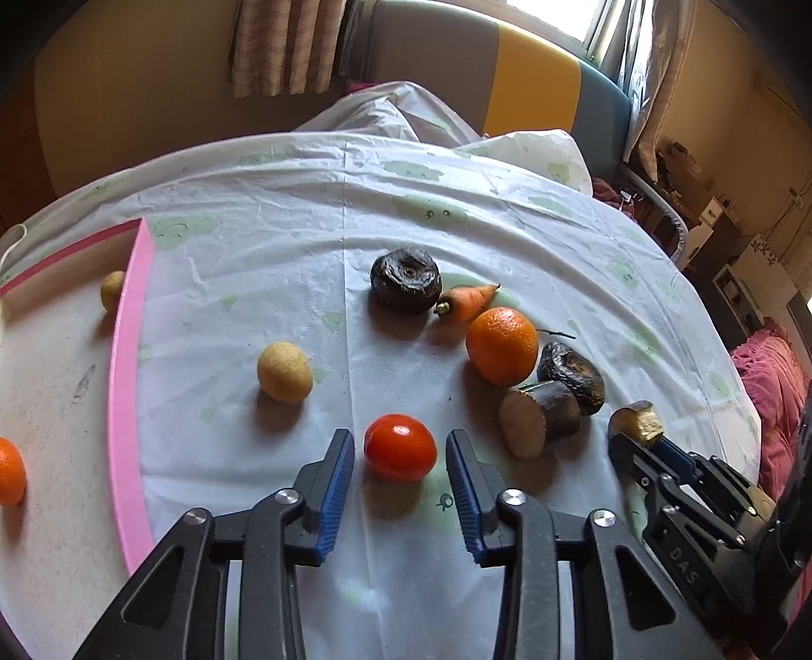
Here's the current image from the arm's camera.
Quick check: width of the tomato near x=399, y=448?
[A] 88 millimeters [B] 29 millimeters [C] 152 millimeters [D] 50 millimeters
B
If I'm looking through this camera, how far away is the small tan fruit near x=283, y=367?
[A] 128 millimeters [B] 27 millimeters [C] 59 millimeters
A
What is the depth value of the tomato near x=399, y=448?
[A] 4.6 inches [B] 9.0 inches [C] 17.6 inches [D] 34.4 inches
A
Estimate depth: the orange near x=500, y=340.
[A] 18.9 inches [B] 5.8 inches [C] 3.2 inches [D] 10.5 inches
B
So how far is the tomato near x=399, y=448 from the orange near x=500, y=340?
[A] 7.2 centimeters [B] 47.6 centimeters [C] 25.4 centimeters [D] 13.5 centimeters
A
